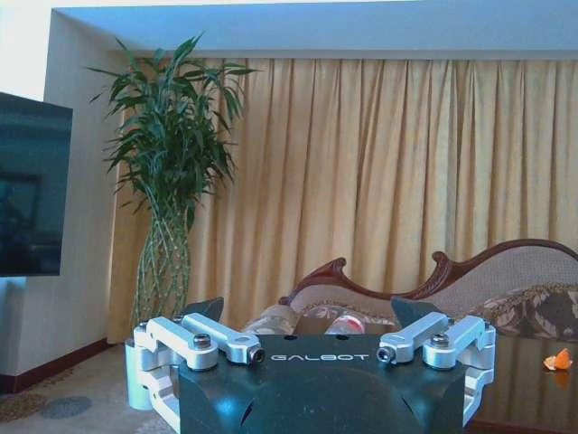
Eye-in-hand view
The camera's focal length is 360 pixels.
Q: How far does the point at [68, 297] lie from the point of view of this shot in cm? Format: JSON
A: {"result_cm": 241}
Q: How far does the point at [82, 267] lie from the point of view of this shot in cm? Format: JSON
A: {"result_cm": 253}
Q: How far off is the point at [38, 74] from whoever took this picture in cm? Format: JSON
A: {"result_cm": 210}
Q: Estimate, in the real 3D scene, the distance from the point at [322, 130] to the point at [174, 194]. Use cm. Format: JSON
A: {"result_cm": 123}
Q: Figure out the depth difference between the point at [517, 120] and the closer point at [174, 194]
Use cm. Format: JSON
A: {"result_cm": 46}
Q: How much distance separates the camera from the point at [322, 180] in cm? Format: JSON
A: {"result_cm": 267}
Q: What's the depth to the point at [322, 130] in cm? Format: JSON
A: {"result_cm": 269}
Q: Distance between the point at [322, 180] and the point at [38, 74] please
Use cm. Format: JSON
A: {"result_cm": 192}
